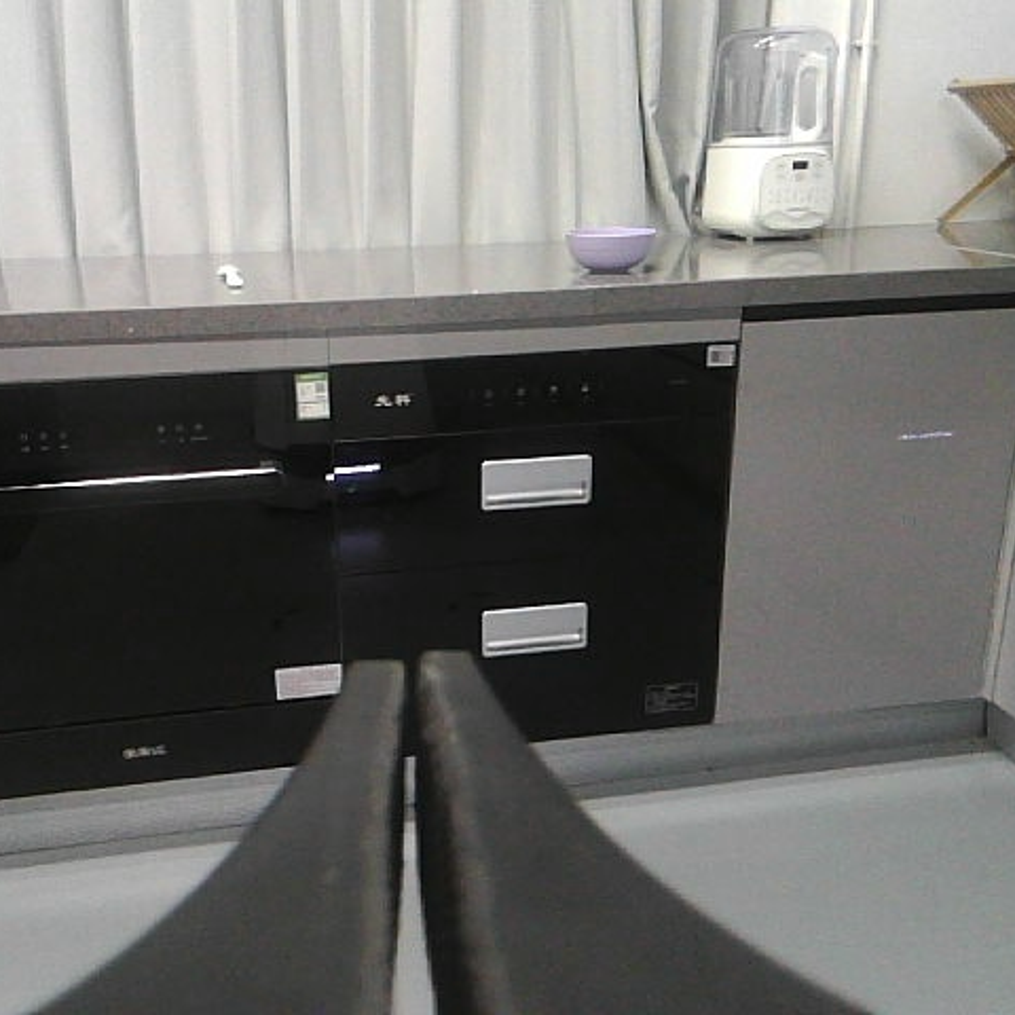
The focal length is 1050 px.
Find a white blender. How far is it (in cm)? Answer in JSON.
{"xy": [768, 130], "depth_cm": 191.4}
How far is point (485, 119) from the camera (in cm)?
195.9
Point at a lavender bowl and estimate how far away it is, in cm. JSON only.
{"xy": [614, 250], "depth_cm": 149.7}
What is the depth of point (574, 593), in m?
1.569
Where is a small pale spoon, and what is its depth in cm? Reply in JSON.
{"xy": [231, 271], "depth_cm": 158.5}
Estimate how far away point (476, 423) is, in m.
1.463
